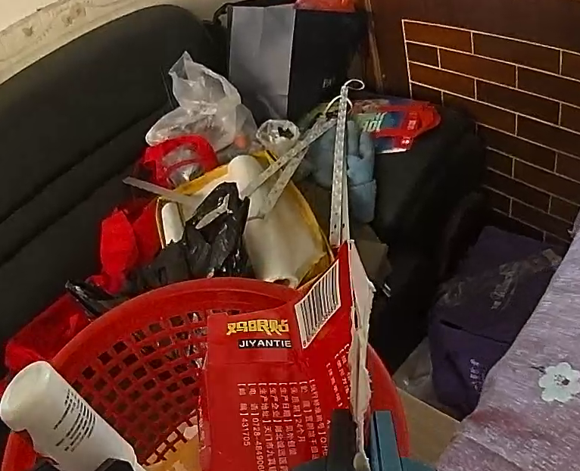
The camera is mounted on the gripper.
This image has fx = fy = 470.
(1) When you look at this picture and think about how far things are from the camera, which would you say is nearer, the spot at pixel <241, 435> or the bottle seen at <73, 431>?
Solution: the spot at pixel <241, 435>
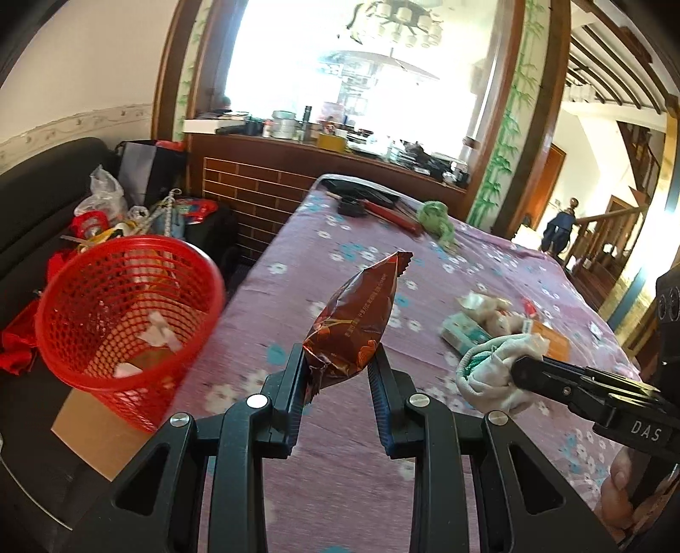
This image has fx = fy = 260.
(2) When you look at this picture and think about how far things are from the camera, which would you say is nearer, the spot at pixel <380, 388> or the knotted bag seen at <438, 219>?
Solution: the spot at pixel <380, 388>
